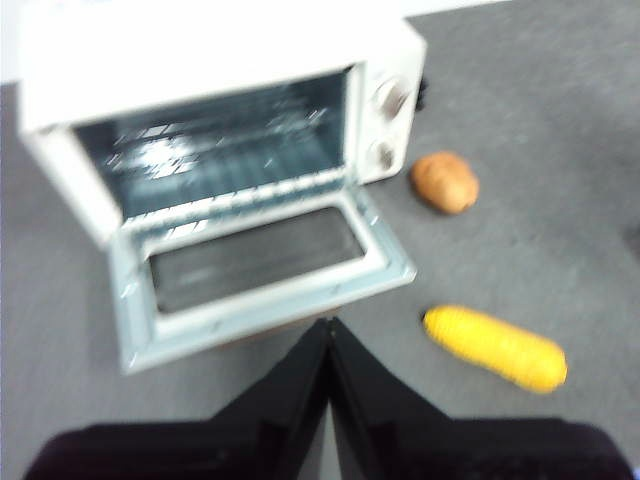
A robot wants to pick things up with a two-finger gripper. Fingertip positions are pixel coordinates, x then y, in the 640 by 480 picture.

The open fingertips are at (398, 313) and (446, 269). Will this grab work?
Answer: No

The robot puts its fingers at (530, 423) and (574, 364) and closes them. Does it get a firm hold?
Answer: No

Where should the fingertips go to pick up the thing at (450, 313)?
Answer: [[484, 391], [502, 314]]

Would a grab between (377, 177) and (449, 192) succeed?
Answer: No

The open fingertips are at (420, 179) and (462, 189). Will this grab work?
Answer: No

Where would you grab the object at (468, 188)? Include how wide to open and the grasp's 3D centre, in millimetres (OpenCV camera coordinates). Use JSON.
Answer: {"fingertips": [[405, 178], [478, 191]], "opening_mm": 90, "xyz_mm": [141, -69, 561]}

